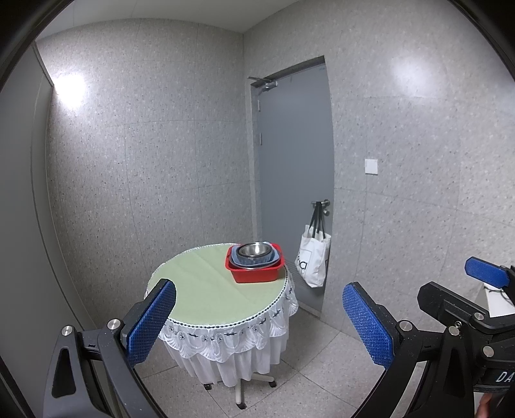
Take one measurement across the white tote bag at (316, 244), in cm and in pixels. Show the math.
Physical span ≈ 26.2 cm
Endpoints: (300, 242), (330, 247)
Span in pixels = √((330 − 300)² + (247 − 242)²) = 30 px
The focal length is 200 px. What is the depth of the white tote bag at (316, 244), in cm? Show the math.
Depth = focal length × physical span ÷ span in pixels = 200 × 26.2 ÷ 30 = 174.7 cm
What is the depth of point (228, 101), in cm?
177.3
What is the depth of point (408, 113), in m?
0.901
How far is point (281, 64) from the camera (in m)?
1.503
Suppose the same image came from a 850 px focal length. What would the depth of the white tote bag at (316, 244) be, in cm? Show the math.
Depth = focal length × physical span ÷ span in pixels = 850 × 26.2 ÷ 30 = 742.3 cm
